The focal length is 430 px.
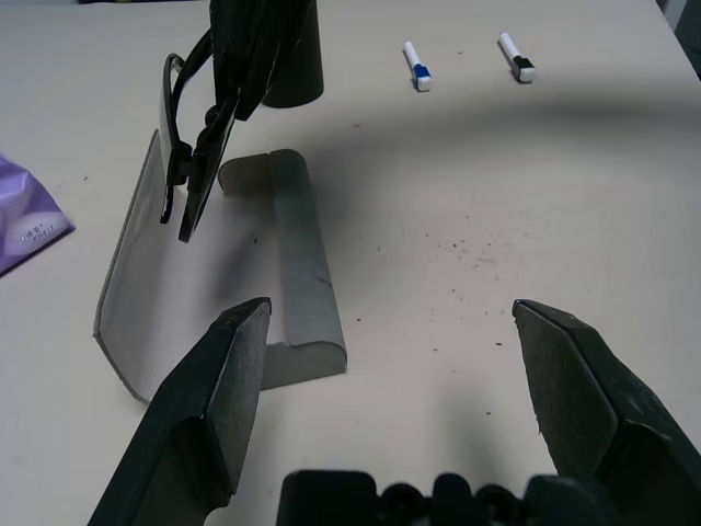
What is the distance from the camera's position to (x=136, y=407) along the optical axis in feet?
0.588

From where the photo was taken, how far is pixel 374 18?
0.533 metres

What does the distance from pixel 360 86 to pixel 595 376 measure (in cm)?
35.8

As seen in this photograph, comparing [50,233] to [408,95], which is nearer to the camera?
[50,233]

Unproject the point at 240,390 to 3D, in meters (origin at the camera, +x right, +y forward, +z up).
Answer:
(-0.024, 0.094, -0.028)

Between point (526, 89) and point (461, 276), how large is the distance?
0.720ft

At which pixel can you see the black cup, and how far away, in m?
[298,72], 0.352 m

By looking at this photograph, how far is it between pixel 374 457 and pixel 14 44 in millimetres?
791

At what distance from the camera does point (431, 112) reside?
1.102 ft

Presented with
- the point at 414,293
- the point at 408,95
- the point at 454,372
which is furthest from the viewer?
the point at 408,95

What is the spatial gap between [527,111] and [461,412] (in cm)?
24.9

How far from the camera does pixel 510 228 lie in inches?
9.08

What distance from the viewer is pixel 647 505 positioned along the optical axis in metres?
0.069

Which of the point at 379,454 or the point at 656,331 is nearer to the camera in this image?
the point at 379,454

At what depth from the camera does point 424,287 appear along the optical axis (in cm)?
20.8

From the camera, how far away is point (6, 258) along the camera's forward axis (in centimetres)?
24.5

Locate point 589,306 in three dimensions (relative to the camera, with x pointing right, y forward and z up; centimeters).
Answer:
(10.5, 18.9, -1.8)

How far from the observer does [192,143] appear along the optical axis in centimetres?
34.5
